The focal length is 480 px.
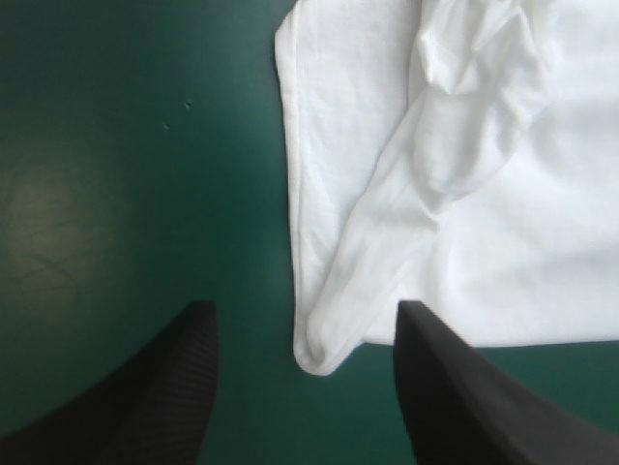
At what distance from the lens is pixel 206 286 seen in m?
0.23

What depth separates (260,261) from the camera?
9.09 inches

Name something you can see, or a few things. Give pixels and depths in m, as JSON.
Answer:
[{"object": "cover", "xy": [353, 232], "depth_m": 0.223}, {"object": "T-shirt", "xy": [503, 194], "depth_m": 0.233}]

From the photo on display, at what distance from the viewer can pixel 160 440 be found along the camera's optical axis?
78mm

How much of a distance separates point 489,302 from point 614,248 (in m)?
0.07

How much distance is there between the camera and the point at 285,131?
0.22 metres

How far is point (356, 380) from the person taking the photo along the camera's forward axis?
0.25 meters

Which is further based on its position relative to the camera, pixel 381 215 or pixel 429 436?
pixel 381 215

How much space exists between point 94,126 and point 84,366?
113 millimetres

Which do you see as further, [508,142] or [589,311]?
[589,311]

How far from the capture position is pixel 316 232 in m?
0.23

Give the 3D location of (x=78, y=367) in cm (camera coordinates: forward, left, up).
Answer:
(22.9, 10.7, -7.5)

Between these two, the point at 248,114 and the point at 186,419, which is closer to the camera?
the point at 186,419

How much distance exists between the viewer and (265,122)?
0.22 m

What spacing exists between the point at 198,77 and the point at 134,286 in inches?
3.98

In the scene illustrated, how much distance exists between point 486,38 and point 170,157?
0.479ft

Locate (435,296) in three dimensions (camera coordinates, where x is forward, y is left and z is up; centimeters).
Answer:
(23.9, -6.5, -4.4)

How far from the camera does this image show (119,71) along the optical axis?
0.21 m
